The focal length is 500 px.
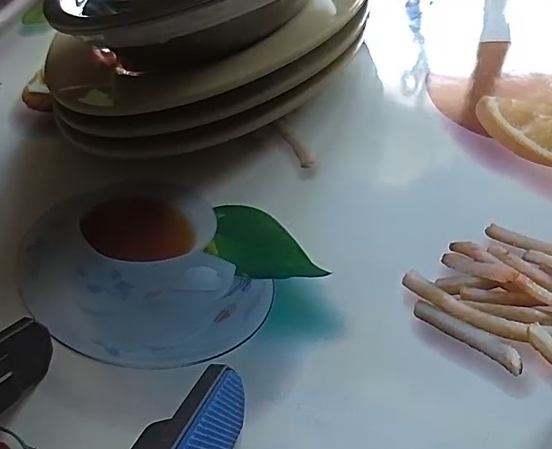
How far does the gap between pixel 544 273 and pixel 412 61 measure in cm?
10.8

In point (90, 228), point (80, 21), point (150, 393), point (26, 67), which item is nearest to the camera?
point (150, 393)

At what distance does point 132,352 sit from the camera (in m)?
0.141

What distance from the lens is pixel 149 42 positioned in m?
0.151

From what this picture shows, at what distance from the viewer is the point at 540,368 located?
108 millimetres

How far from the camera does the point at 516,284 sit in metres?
0.124

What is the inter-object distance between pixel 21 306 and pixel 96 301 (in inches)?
1.42

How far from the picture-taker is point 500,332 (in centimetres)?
11.7

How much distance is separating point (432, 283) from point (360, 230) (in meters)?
0.028

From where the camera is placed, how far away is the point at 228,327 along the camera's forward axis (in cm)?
13.8

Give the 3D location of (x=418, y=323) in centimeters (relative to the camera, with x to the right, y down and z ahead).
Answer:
(3.7, 2.6, 12.5)

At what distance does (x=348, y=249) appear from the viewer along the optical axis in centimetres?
14.4

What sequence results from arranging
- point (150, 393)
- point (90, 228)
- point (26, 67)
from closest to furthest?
1. point (150, 393)
2. point (90, 228)
3. point (26, 67)

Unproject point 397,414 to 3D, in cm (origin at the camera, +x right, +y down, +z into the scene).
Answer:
(2.8, 4.7, 11.2)

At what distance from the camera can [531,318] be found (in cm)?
11.7

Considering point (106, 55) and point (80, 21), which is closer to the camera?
point (80, 21)

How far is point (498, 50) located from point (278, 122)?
9.8 cm

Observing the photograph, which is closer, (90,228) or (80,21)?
(80,21)

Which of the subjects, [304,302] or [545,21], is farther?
[545,21]

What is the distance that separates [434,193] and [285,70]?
0.215 ft

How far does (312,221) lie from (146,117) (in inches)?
2.71

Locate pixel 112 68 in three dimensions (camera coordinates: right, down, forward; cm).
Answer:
(-6.7, -6.0, 18.2)

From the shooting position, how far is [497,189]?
0.144 metres
